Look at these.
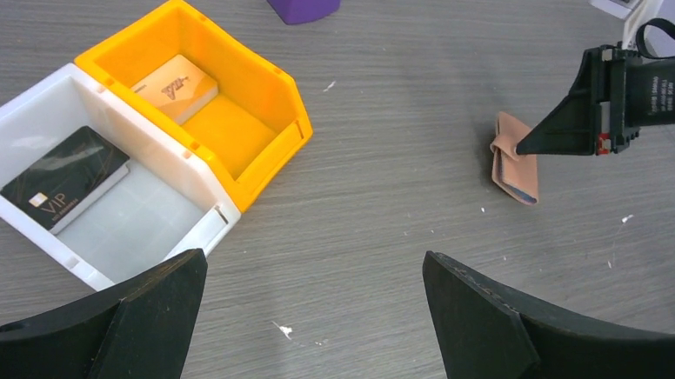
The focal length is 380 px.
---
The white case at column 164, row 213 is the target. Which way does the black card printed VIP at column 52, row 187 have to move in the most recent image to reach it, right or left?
Right
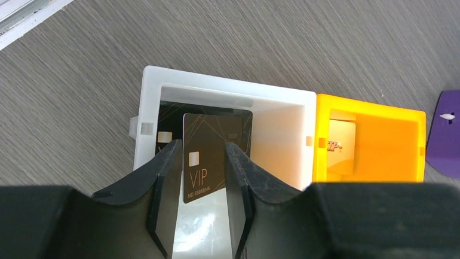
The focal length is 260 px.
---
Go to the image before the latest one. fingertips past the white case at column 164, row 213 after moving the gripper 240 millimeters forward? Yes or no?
Yes
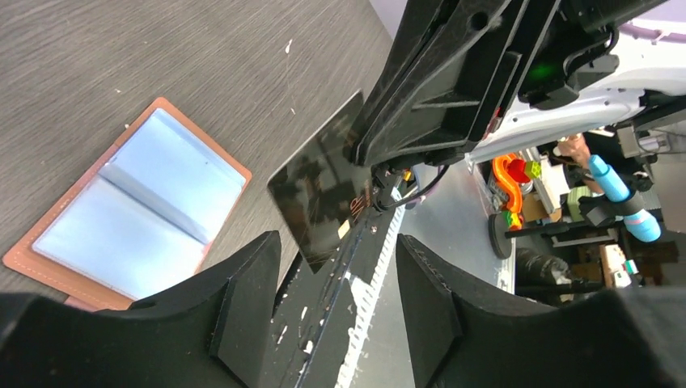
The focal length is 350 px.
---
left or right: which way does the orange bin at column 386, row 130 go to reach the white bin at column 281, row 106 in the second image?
Left
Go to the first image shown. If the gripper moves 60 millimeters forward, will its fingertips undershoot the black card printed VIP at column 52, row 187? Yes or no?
Yes
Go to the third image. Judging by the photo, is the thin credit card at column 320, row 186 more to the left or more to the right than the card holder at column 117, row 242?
Right
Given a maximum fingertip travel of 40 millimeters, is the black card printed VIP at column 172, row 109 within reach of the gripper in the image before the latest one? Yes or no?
No
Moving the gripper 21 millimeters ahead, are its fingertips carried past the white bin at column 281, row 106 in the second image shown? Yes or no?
No
